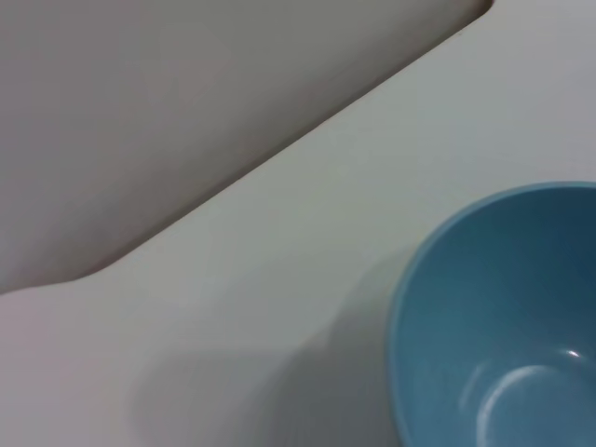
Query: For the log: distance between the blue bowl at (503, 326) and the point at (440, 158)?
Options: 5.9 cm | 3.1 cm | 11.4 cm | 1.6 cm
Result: 11.4 cm
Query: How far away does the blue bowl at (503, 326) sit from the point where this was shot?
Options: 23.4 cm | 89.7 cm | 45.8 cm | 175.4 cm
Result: 23.4 cm
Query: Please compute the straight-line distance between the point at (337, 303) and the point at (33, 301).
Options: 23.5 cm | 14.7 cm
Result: 14.7 cm
